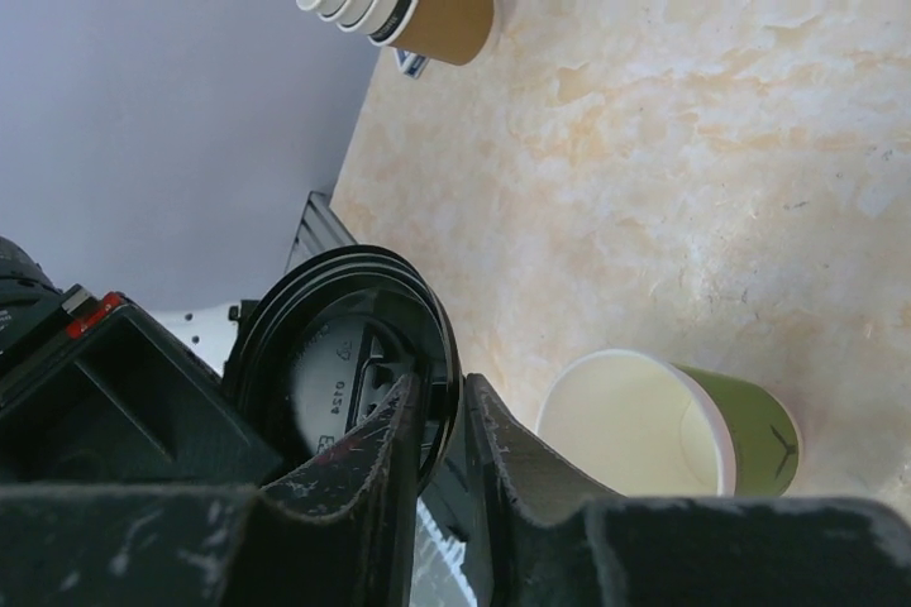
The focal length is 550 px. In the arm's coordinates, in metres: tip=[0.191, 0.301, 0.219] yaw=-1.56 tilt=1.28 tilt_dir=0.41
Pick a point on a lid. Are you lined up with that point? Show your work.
Lid: at (348, 325)
Where the gripper would land if lowered straight down: (454, 383)
Gap right in the image ~ -0.051 m
Gap up in the image ~ 0.023 m
Image right, in the arm's axes = (cos(yaw), sin(yaw)) = (cos(-1.56), sin(-1.56)) = (0.011, -1.000)
Image up, in the arm's axes = (-sin(yaw), cos(yaw)) = (1.000, 0.011)
Move = gap right * image right + gap up * image up = -0.051 * (0.011, -1.000) + 0.023 * (1.000, 0.011) = (0.022, 0.051) m
New position = tip + move = (0.191, 0.301) + (0.022, 0.051) = (0.213, 0.352) m
Length of the move = sqrt(0.022**2 + 0.051**2) = 0.056 m
Lined up (within 0.02 m)? 0.056 >= 0.02, so no
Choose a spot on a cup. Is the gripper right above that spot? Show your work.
Cup: at (668, 429)
Where the gripper would land if lowered straight down: (454, 383)
Gap right in the image ~ -0.054 m, ignoring height (the point only appears right of the landing spot because of the viewpoint)
Gap up in the image ~ -0.013 m
Image right, in the arm's axes = (cos(yaw), sin(yaw)) = (cos(-1.56), sin(-1.56)) = (0.011, -1.000)
Image up, in the arm's axes = (-sin(yaw), cos(yaw)) = (1.000, 0.011)
Move = gap right * image right + gap up * image up = -0.054 * (0.011, -1.000) + (-0.013) * (1.000, 0.011) = (-0.014, 0.054) m
New position = tip + move = (0.191, 0.301) + (-0.014, 0.054) = (0.177, 0.355) m
Length of the move = sqrt((-0.014)**2 + 0.054**2) = 0.056 m
Lined up (within 0.02 m)? 0.056 >= 0.02, so no
